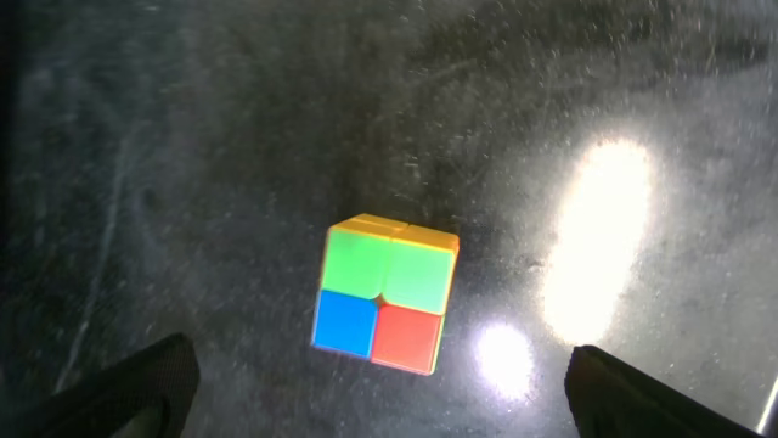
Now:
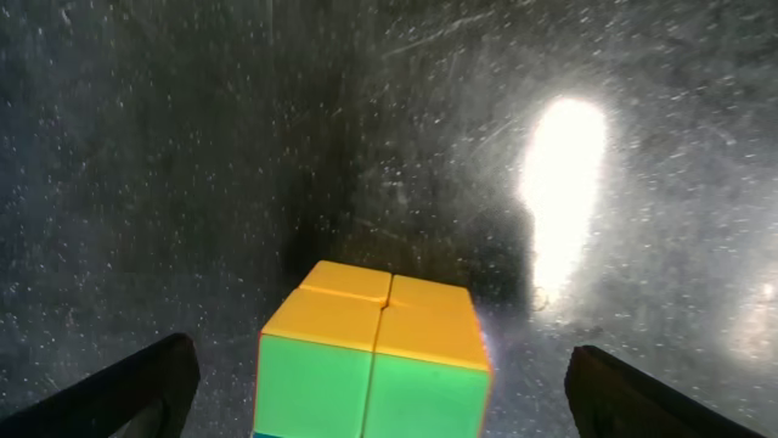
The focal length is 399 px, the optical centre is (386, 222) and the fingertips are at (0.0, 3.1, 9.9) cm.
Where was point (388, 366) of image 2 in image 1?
[400, 250]
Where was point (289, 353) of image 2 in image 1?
[345, 239]
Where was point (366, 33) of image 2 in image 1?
[397, 71]
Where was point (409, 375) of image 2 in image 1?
[411, 254]
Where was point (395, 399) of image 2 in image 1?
[403, 267]
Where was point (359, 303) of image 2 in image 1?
[385, 227]
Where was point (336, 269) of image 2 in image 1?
[373, 216]
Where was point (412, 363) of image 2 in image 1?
[412, 248]
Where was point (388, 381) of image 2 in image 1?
[399, 258]
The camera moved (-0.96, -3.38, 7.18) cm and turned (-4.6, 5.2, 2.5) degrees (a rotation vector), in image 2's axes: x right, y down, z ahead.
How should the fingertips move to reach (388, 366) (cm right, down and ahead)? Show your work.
In image 1: (400, 250)
Lens distortion: small
Corrected for the turn = (400, 250) rotated by (4.6, -5.2, -2.5) degrees = (364, 218)
Shift in y = 218 - 366 = -148 px
Pixels from centre = 218 - 222 = -4 px
Depth = (focal length * move down - pixels from centre * move ahead) / shift = (399 * (-3.38) - (-4) * 7.18) / (-148) = (-1348.62 - (-28.72)) / (-148) = -1319.9 / (-148) = 8.9 cm
Right of the camera = (x - centre x) * depth / focal length = (388 - 386) * 8.9 / 399 = 0.0 cm
Down from the camera = (y - centre y) * depth / focal length = (366 - 222) * 8.9 / 399 = 3.2 cm
From the fingertips = (right, down, depth) - fingertips = (0.0, 3.2, 8.9) - (0.0, 3.1, 9.9) = (0.0, 0.1, -1.0) cm
Between the fingers? yes
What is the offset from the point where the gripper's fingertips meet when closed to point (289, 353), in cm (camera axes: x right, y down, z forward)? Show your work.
In image 1: (345, 239)
Lens distortion: small
Corrected for the turn = (345, 239) rotated by (4.6, -5.2, -2.5) degrees = (308, 210)
Shift in y = 210 - 353 = -143 px
Pixels from centre = 210 - 222 = -12 px
Depth = (focal length * move down - pixels from centre * move ahead) / shift = (399 * (-3.38) - (-12) * 7.18) / (-143) = (-1348.62 - (-86.16)) / (-143) = -1262.46 / (-143) = 8.8 cm
Right of the camera = (x - centre x) * depth / focal length = (289 - 386) * 8.8 / 399 = -2.1 cm
Down from the camera = (y - centre y) * depth / focal length = (353 - 222) * 8.8 / 399 = 2.9 cm
From the fingertips = (right, down, depth) - fingertips = (-2.1, 2.9, 8.8) - (0.0, 3.1, 9.9) = (-2.1, -0.2, -1.1) cm
Between the fingers? maybe
